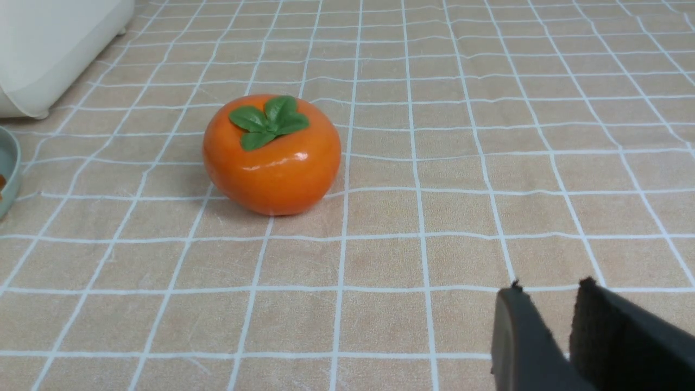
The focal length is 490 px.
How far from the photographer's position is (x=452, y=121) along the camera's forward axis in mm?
397

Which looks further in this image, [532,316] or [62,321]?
[62,321]

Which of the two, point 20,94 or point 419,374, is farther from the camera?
point 20,94

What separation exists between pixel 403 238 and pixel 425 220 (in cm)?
2.2

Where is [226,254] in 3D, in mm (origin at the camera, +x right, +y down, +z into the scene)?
(-80, 31, 302)

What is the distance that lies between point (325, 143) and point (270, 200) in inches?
1.89

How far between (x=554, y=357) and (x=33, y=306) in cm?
29.5

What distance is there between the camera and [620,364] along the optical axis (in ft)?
0.282

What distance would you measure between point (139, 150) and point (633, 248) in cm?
35.5

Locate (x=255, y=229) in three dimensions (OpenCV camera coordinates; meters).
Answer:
(-0.066, 0.016, 0.317)

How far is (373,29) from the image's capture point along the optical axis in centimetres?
53.4

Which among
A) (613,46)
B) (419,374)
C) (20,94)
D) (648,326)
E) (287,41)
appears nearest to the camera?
(648,326)

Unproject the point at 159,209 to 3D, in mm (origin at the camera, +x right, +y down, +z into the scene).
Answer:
(-135, 4, 336)

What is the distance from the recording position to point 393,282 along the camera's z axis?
0.280 m

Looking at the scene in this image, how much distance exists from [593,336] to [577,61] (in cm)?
42.5

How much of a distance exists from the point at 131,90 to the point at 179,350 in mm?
301

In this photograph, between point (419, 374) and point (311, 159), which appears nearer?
point (419, 374)

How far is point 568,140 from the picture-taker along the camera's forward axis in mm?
370

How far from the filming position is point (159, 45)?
53.2 cm

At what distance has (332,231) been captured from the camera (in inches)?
12.27

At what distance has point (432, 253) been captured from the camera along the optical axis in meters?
0.294

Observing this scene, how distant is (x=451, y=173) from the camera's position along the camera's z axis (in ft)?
1.145

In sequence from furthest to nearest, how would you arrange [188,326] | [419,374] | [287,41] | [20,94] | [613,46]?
[287,41] → [613,46] → [20,94] → [188,326] → [419,374]
